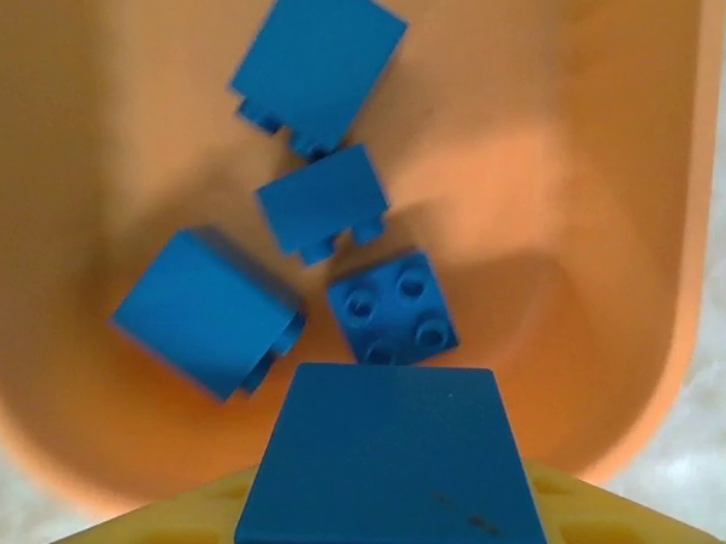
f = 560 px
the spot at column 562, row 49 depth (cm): 17.3
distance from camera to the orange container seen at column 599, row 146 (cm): 16.1
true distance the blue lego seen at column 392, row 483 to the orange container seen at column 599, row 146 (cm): 13.1
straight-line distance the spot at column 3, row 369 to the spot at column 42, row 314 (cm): 1.9
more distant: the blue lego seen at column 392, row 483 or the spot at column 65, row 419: spot at column 65, row 419
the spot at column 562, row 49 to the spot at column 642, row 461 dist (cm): 14.5
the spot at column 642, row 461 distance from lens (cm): 19.6
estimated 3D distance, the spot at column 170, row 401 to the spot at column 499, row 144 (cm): 12.6
